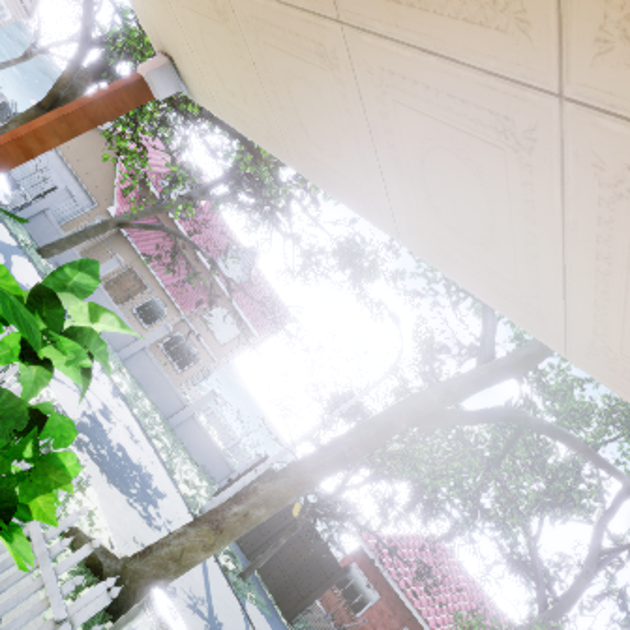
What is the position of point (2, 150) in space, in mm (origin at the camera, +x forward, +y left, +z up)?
(4289, 1966, 1050)

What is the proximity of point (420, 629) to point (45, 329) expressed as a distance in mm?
23542

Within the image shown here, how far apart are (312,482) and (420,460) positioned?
4.20 m

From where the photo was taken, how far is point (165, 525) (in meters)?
14.6

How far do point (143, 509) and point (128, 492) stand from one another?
1.74 feet

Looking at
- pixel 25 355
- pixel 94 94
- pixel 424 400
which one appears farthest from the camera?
pixel 424 400

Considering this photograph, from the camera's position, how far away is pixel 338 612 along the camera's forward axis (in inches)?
973

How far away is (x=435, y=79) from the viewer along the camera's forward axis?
1793 mm

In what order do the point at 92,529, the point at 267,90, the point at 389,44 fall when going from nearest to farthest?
1. the point at 389,44
2. the point at 267,90
3. the point at 92,529

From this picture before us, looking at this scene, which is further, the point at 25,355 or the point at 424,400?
the point at 424,400

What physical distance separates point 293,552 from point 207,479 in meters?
7.06

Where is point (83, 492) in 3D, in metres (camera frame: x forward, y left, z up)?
(10.61, 3.74, -2.97)

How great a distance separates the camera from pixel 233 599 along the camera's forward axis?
15.9 m

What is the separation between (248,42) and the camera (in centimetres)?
298

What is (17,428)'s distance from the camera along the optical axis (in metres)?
3.20

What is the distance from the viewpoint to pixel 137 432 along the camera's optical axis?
19.9m

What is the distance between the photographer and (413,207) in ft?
7.94

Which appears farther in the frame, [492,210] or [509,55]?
[492,210]

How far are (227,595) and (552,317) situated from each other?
1562 cm

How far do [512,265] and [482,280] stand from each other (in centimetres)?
26

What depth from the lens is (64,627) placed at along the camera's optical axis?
15.3ft

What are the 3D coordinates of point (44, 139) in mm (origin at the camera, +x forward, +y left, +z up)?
(4367, 1749, 1154)

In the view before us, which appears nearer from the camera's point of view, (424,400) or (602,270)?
(602,270)
